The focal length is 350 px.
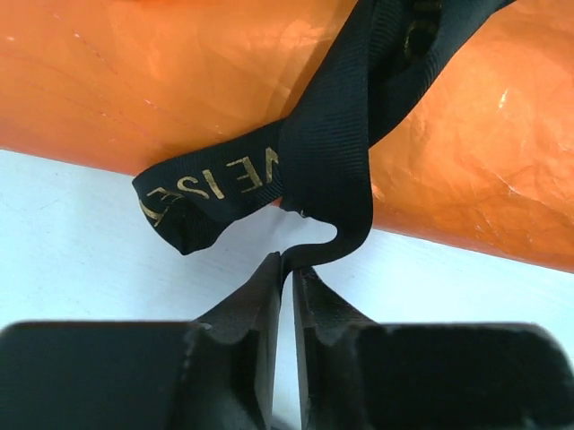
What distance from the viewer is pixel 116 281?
179 mm

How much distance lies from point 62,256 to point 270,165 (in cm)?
14.4

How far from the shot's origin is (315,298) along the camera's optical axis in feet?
0.31

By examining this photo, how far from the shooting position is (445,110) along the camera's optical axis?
0.09m

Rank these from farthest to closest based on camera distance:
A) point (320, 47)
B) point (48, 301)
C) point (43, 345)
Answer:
point (48, 301)
point (320, 47)
point (43, 345)

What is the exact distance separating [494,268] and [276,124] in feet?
0.41

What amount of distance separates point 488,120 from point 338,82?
42 mm

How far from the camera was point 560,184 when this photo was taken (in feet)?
0.32

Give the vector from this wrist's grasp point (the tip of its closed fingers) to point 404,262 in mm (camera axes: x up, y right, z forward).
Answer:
(-2, 54, 8)

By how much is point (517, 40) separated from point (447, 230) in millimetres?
55

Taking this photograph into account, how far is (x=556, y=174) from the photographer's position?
0.10 metres

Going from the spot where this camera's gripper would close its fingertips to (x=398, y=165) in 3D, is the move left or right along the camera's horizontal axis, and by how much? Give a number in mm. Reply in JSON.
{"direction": "right", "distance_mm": 32}

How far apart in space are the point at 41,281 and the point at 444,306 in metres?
0.20

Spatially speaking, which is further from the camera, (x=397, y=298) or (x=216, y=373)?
(x=397, y=298)

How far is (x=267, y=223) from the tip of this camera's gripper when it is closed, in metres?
0.02

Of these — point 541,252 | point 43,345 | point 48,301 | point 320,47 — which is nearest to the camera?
point 43,345

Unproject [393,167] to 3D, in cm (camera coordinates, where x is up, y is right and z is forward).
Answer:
(1.5, 2.9, 9.8)

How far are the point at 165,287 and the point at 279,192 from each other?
107mm

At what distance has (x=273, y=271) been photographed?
0.12m

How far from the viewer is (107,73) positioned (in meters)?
0.09

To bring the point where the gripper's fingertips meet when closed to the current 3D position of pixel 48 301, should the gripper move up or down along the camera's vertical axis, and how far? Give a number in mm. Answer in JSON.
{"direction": "down", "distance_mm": 27}

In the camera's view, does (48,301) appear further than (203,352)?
Yes

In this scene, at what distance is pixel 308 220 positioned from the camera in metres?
0.16

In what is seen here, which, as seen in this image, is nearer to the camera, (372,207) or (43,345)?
(43,345)

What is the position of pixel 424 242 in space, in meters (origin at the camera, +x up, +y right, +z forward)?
(-0.010, 0.060, 0.154)

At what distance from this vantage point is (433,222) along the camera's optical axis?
0.11m

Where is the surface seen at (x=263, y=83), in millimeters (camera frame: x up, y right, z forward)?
(32, -6, 83)
